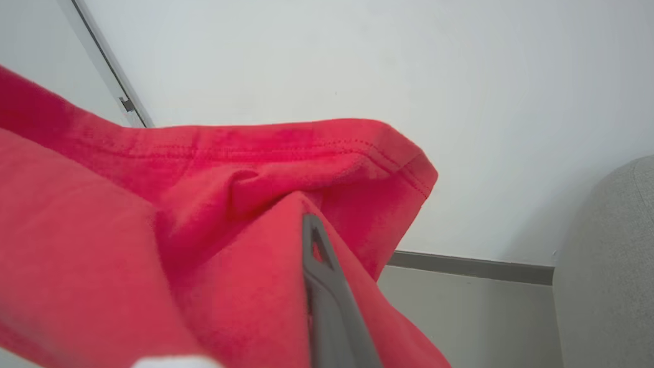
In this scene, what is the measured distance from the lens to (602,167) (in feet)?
1.428

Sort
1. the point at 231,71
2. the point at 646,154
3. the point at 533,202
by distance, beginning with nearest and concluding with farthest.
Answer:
the point at 646,154 → the point at 533,202 → the point at 231,71

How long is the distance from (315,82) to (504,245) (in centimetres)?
45.6

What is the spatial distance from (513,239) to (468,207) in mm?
101

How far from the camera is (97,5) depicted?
670 millimetres

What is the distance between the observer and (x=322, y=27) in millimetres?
502

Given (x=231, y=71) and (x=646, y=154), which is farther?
(x=231, y=71)

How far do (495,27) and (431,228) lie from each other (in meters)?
0.357

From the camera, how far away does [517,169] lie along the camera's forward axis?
1.603ft

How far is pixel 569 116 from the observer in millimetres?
423

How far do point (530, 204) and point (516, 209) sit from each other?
0.073 ft

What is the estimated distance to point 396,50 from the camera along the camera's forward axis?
18.69 inches

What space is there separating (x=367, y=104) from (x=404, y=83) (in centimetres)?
7.0

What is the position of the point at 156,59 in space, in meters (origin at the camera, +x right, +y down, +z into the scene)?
(-0.385, -0.281, 0.694)

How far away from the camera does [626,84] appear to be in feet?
1.240

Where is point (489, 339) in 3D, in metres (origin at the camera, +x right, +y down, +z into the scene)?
(0.292, 0.277, 0.529)

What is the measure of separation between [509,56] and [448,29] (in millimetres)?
86

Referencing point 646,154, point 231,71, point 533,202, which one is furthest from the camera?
point 231,71

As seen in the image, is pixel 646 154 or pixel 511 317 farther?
pixel 511 317

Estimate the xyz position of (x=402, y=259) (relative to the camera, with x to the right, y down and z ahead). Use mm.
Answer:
(173, 175, 699)

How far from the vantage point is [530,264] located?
569mm

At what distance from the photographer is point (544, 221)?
51.4 centimetres

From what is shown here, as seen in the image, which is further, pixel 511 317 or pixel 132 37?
pixel 132 37
